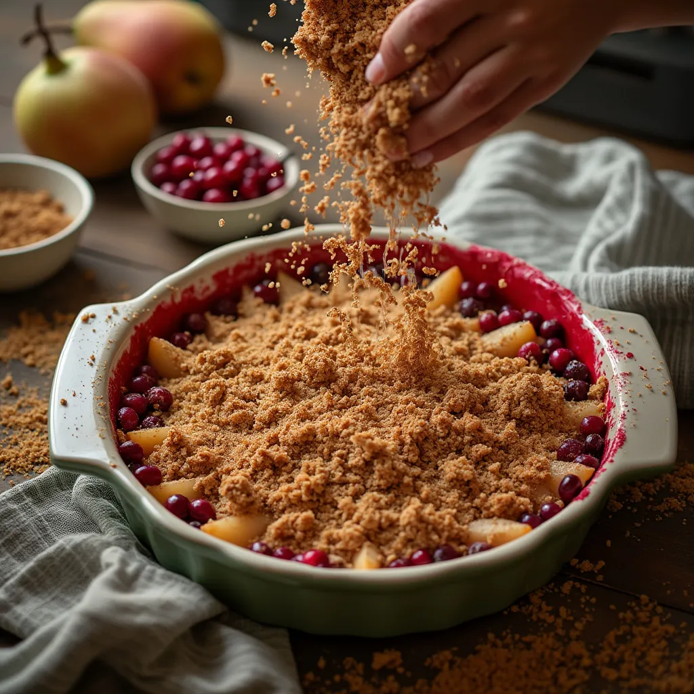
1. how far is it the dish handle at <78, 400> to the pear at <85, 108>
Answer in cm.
29.5
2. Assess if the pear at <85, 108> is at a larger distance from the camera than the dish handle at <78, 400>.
Yes
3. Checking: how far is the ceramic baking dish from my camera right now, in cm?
52.4
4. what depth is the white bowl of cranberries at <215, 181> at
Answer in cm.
78.4
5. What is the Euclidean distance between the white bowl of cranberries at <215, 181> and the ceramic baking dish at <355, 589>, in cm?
34.2
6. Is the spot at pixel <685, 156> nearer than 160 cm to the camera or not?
Yes
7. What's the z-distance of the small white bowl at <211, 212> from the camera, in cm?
76.6
